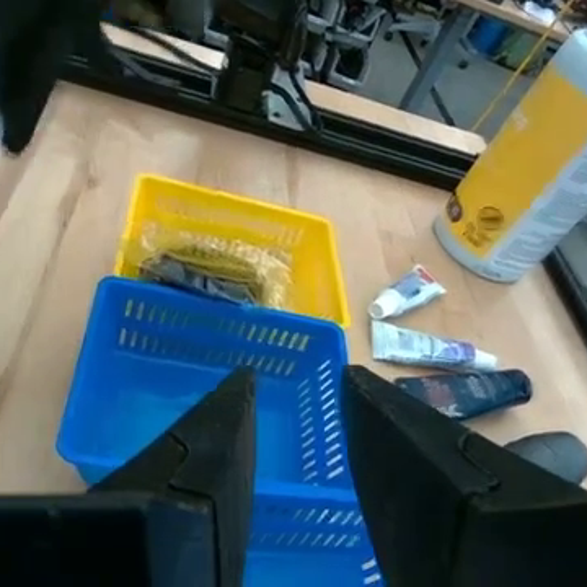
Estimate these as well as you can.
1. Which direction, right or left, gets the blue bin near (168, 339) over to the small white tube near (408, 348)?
right
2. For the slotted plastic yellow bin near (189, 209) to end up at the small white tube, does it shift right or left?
right
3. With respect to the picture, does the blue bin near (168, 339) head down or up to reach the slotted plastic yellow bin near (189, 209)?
up
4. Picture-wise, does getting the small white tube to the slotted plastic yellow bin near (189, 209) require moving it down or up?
up
